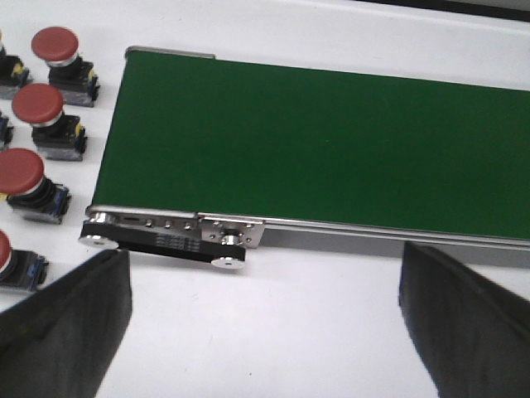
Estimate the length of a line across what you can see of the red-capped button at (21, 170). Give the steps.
Real size ≈ 3.4 cm
Endpoints: (21, 148), (21, 192)
Apparent size = 192 − 148 = 44 px
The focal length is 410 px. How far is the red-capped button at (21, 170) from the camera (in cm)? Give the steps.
Distance from the camera = focal length × real size ÷ apparent size = 410 × 3.4 ÷ 44 = 31.7 cm
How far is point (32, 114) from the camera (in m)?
0.320
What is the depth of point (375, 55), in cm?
48.5
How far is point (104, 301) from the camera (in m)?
0.097
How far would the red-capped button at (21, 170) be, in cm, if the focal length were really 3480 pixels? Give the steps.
Distance from the camera = focal length × real size ÷ apparent size = 3480 × 3.4 ÷ 44 = 268.9 cm
